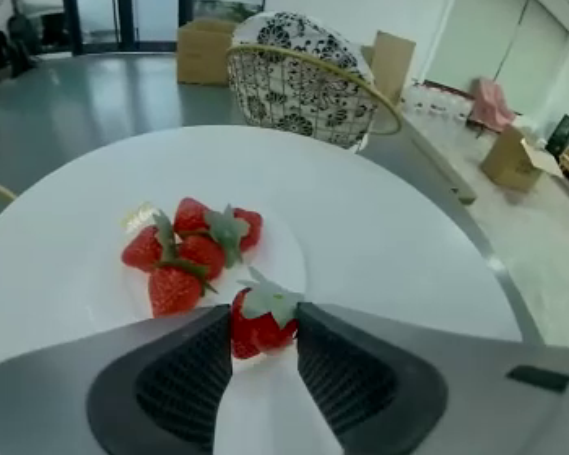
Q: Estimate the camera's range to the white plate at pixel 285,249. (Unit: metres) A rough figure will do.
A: 0.19 metres.
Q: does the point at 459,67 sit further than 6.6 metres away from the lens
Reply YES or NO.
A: NO.
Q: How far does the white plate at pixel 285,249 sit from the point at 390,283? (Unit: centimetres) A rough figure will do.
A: 9 centimetres.
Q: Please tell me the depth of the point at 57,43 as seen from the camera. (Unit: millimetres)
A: 1948 millimetres.
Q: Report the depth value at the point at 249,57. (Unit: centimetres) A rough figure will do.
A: 46 centimetres.
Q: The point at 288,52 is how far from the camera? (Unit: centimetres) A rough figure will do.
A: 39 centimetres.
